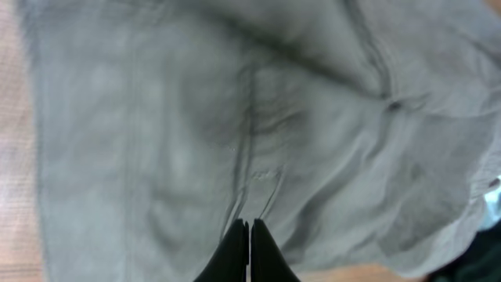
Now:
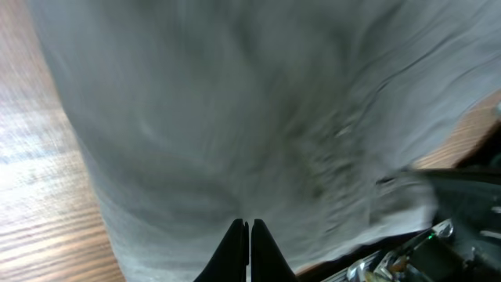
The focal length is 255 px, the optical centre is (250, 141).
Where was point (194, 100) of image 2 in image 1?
[290, 167]
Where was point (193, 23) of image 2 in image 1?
[307, 127]
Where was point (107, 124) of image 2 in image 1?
[246, 168]
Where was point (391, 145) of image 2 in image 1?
[384, 235]
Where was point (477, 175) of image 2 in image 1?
moved
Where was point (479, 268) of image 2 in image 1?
out of view
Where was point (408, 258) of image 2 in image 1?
out of view
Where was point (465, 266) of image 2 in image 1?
out of view
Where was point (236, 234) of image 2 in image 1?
on the gripper
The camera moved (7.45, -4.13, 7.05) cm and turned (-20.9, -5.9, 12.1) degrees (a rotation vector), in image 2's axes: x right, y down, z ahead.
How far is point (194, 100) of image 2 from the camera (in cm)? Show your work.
Same point in image 1: (290, 167)
Lens distortion: small
With the camera's turn undone = (290, 167) rotated by (20.9, 5.9, -12.1) degrees = (314, 60)
Disparity in x = 314 - 194 = 120 px
Pixels from centre = 314 - 250 = 64 px
Depth = (focal length * move right - pixels from centre * move ahead) / disparity = (255 * 7.45 - 64 * 7.05) / 120 = (1899.75 - 451.2) / 120 = 1448.55 / 120 = 12.1 cm
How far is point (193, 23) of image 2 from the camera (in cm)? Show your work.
Same point in image 1: (307, 127)
Lens distortion: small
With the camera's turn undone = (307, 127) rotated by (20.9, 5.9, -12.1) degrees = (327, 9)
Disparity in x = 327 - 193 = 134 px
Pixels from centre = 327 - 250 = 77 px
Depth = (focal length * move right - pixels from centre * move ahead) / disparity = (255 * 7.45 - 77 * 7.05) / 134 = (1899.75 - 542.85) / 134 = 1356.9 / 134 = 10.1 cm
